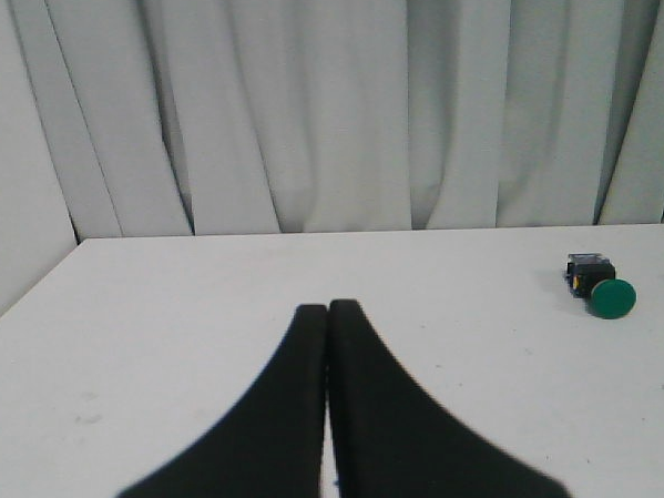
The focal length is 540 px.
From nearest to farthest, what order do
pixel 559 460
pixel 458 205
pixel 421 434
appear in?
1. pixel 421 434
2. pixel 559 460
3. pixel 458 205

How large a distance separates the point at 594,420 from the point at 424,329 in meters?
0.160

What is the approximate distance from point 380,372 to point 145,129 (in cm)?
62.7

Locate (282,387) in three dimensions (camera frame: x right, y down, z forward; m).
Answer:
(-0.008, 0.021, 0.084)

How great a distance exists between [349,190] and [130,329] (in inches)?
11.55

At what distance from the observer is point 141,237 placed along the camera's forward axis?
28.68 inches

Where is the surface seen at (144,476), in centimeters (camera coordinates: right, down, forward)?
(-12.6, 15.3, 38.1)

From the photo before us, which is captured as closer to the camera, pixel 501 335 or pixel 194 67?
pixel 501 335

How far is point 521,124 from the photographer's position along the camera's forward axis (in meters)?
0.625

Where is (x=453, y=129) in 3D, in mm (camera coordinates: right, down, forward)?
(138, -136, 613)

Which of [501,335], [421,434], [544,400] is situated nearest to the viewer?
[421,434]

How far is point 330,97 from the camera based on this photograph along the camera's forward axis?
60.9cm

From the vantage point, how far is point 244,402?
0.080 meters

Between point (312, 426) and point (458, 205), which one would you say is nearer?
point (312, 426)

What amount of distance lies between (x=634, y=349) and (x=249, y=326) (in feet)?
1.139

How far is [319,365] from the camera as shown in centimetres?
9.5

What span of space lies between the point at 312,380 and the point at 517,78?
59.2cm

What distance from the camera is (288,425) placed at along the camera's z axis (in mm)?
73

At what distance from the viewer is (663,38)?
1.819ft

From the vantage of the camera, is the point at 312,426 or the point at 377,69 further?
the point at 377,69

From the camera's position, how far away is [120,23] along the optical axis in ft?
1.948

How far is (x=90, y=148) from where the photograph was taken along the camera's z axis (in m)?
0.667

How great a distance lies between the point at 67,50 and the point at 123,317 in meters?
0.306
